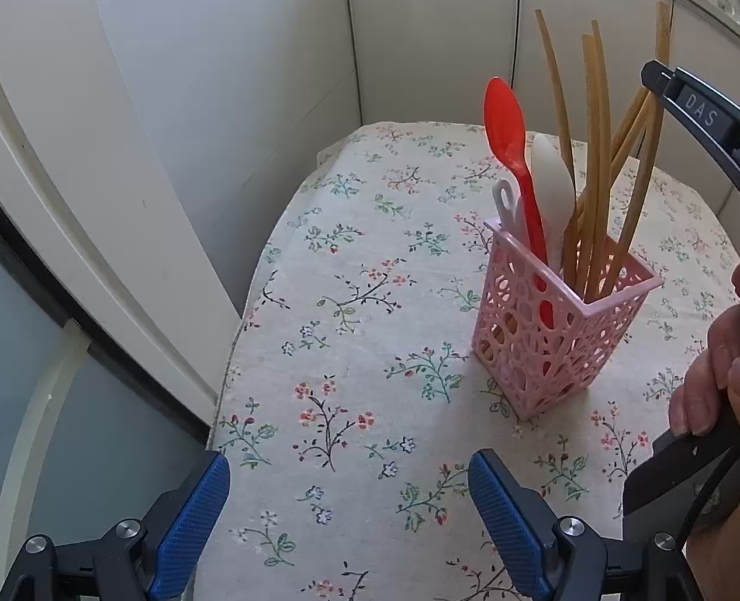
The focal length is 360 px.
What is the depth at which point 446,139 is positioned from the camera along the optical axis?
0.435 m

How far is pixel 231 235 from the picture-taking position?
1.424 feet

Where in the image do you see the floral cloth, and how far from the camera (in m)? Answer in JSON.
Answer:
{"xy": [366, 357], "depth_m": 0.240}

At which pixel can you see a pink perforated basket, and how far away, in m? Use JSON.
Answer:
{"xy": [553, 333], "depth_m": 0.158}

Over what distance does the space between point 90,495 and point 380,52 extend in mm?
1011

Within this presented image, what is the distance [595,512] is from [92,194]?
311mm

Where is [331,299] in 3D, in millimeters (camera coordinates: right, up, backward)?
(-29, 1, -271)

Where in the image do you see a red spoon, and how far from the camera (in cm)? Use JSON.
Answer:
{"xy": [515, 152], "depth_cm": 15.9}

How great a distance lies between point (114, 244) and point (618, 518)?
0.317m

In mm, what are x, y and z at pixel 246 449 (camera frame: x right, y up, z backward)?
(-74, -88, -195)

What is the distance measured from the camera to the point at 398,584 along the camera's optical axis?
0.492 ft

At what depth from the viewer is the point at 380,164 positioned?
1.291ft

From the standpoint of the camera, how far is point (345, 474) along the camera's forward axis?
0.628 ft

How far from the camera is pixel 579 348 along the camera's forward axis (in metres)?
0.161

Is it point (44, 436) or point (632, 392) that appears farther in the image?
point (632, 392)

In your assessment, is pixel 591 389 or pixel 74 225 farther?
pixel 591 389

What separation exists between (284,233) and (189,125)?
16.2 centimetres

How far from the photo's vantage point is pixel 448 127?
45.7cm

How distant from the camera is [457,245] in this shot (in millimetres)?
314

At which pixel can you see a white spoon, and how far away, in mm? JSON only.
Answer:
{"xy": [553, 187], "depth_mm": 164}
